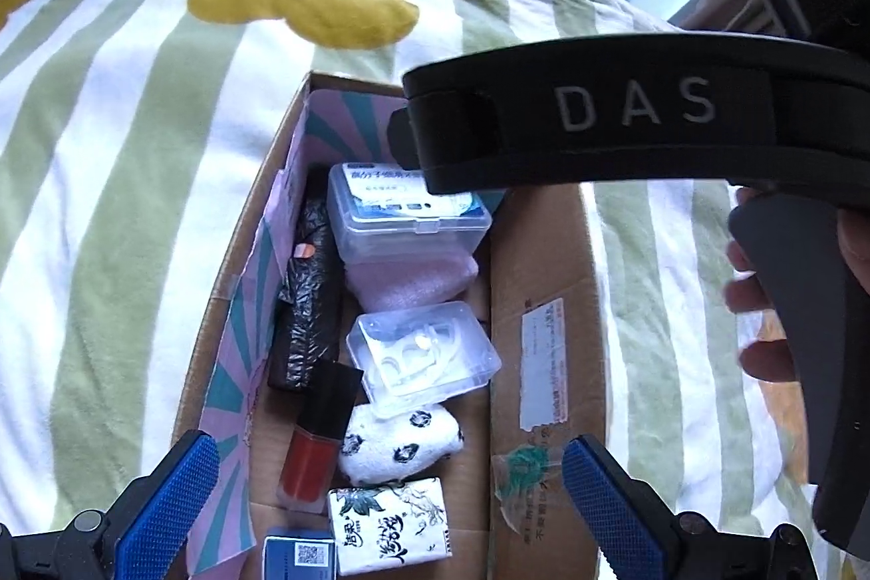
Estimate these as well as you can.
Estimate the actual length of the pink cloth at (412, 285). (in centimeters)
roughly 8.3 centimeters

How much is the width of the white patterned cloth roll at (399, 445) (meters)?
roughly 0.035 meters

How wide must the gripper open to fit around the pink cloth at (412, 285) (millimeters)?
roughly 30 millimeters

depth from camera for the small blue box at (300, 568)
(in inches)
roughly 6.6 inches

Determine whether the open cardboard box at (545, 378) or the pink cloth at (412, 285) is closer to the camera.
the open cardboard box

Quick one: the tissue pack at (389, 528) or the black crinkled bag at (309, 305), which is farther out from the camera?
the black crinkled bag

